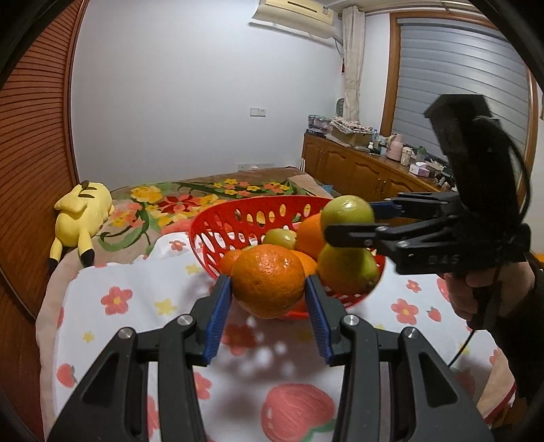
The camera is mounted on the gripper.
Against the large orange at 269,276, in depth from the camera, the red basket at 237,220 is farther.
Against the red basket at 237,220, in depth from the camera, the white cloth at 267,383 is closer.
